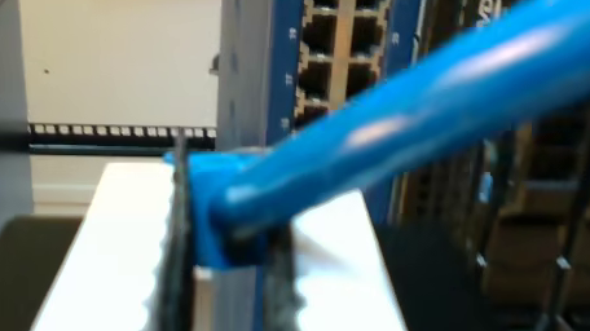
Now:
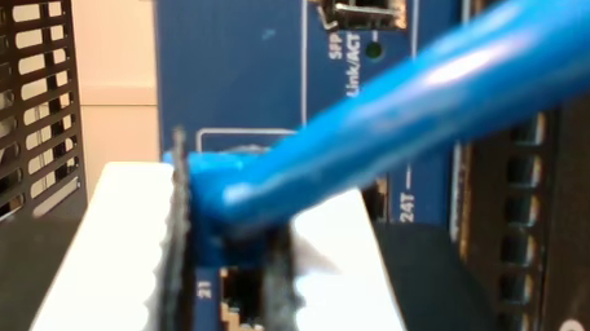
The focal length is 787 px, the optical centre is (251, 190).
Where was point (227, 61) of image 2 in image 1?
out of view
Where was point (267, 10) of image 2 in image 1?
out of view
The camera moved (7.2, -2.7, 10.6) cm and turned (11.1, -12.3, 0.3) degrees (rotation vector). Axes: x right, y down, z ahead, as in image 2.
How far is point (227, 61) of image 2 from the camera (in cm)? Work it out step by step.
In image 1: out of view, so can't triangulate
Estimated depth: about 11.9 cm
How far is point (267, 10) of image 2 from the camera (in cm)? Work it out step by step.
In image 1: out of view, so can't triangulate
Estimated depth: about 11.7 cm
